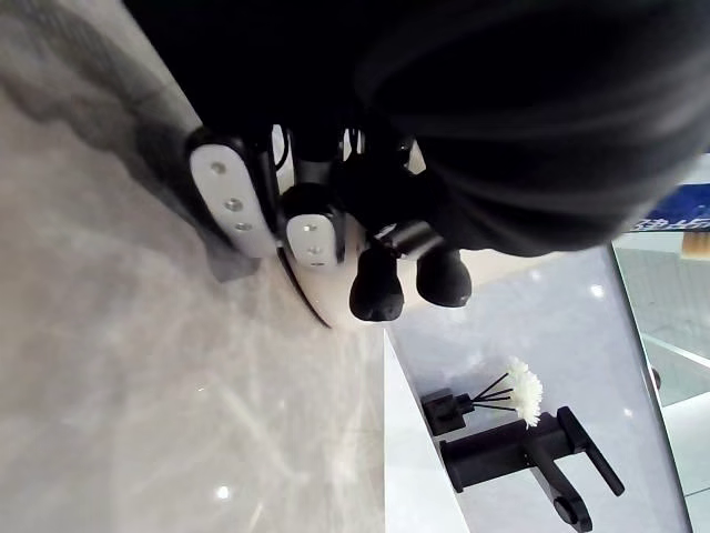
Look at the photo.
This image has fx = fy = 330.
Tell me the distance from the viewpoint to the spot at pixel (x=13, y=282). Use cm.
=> 3.6 cm
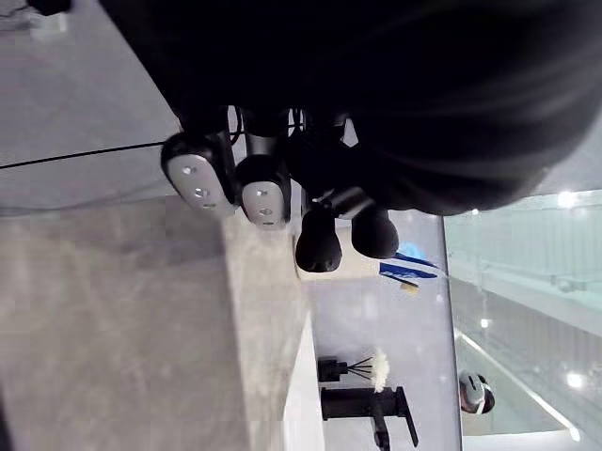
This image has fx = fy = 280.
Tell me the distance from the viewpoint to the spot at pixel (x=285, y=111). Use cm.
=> 8.4 cm
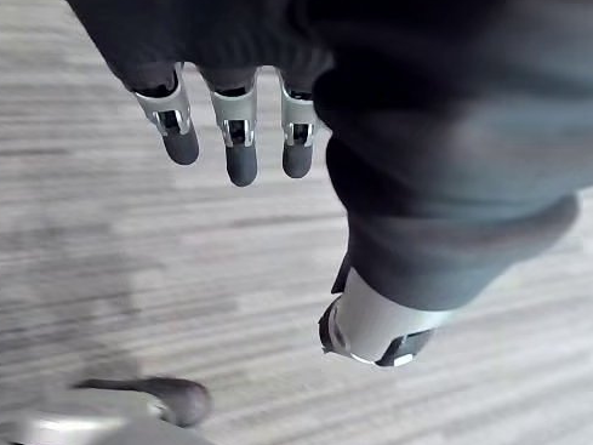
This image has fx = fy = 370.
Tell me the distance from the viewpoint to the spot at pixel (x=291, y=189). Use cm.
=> 60.6 cm
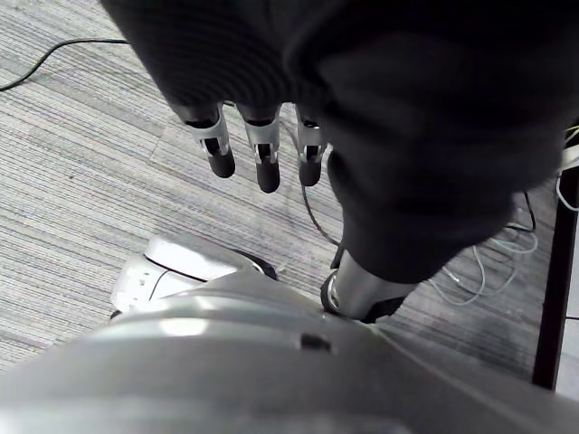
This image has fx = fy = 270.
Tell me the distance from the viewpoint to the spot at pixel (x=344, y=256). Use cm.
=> 7.5 cm
